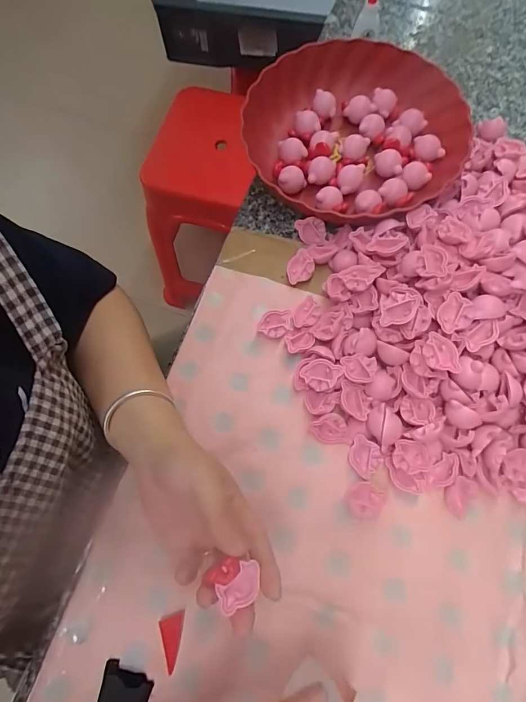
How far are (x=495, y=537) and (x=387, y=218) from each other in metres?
0.30

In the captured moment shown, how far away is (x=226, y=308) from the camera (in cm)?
39.5

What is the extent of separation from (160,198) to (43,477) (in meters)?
0.66

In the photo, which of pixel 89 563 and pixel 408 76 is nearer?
pixel 89 563

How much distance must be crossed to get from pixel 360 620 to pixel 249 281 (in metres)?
0.31

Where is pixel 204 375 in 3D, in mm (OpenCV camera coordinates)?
(-57, 24, 381)

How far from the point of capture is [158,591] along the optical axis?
0.32 meters

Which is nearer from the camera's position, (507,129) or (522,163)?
(522,163)

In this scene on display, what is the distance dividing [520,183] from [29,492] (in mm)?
520

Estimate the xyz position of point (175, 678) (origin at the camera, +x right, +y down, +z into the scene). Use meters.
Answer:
(-0.069, 0.257, 0.307)

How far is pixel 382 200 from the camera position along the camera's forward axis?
415mm

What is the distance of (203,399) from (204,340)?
5.9 centimetres

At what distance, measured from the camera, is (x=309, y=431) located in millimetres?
361

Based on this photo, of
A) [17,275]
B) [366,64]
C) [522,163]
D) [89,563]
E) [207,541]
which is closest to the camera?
[17,275]

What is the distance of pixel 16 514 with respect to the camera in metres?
0.27

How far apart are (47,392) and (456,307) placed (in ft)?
1.09

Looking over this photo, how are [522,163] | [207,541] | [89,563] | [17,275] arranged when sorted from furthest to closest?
[522,163] → [89,563] → [207,541] → [17,275]

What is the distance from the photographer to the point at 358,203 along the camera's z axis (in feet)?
1.36

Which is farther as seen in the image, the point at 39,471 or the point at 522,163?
the point at 522,163

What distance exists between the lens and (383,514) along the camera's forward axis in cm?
34.2

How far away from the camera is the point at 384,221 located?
15.22 inches

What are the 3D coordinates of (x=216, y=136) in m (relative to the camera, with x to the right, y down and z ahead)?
(-0.093, -0.429, 0.781)

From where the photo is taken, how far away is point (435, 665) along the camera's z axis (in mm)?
307
